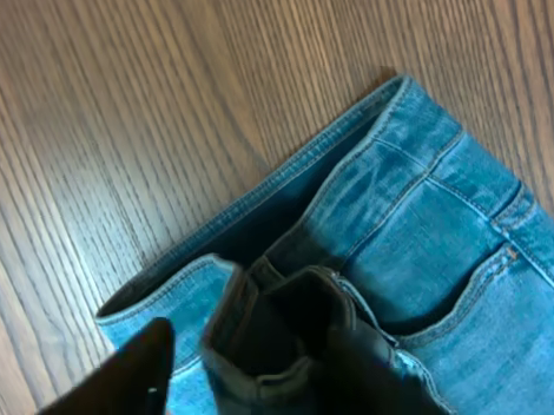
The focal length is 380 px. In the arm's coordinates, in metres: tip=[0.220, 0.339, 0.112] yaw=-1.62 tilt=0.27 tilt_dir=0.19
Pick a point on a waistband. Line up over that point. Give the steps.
Waistband: at (263, 215)
Spot straight below the gripper: (264, 225)
Error right in the picture ≈ 0.000 m
Error up in the picture ≈ 0.006 m
Picture right, in the arm's axes = (cos(yaw), sin(yaw)) = (cos(-1.62), sin(-1.62)) = (-0.049, -0.999)
Picture up, in the arm's axes = (-sin(yaw), cos(yaw)) = (0.999, -0.049)
Move = error right × picture right + error up × picture up = 0.000 × (-0.049, -0.999) + 0.006 × (0.999, -0.049) = (0.006, 0.000) m
New position = tip + move = (0.220, 0.339) + (0.006, 0.000) = (0.226, 0.339) m
Distance to move = √(0.006² + 0.000²) = 0.006 m
Already lined up (within 0.02 m)? 0.006 < 0.02, so yes
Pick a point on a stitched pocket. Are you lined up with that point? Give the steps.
Stitched pocket: at (463, 298)
Spot straight below the gripper: (264, 225)
Error right in the picture ≈ 0.109 m
Error up in the picture ≈ -0.038 m
Picture right, in the arm's axes = (cos(yaw), sin(yaw)) = (cos(-1.62), sin(-1.62)) = (-0.049, -0.999)
Picture up, in the arm's axes = (-sin(yaw), cos(yaw)) = (0.999, -0.049)
Move = error right × picture right + error up × picture up = 0.109 × (-0.049, -0.999) + (-0.038) × (0.999, -0.049) = (-0.043, -0.107) m
New position = tip + move = (0.220, 0.339) + (-0.043, -0.107) = (0.177, 0.232) m
Distance to move = √((-0.043)² + (-0.107)²) = 0.115 m
Lined up (within 0.02 m)? 0.115 ≥ 0.02, so no
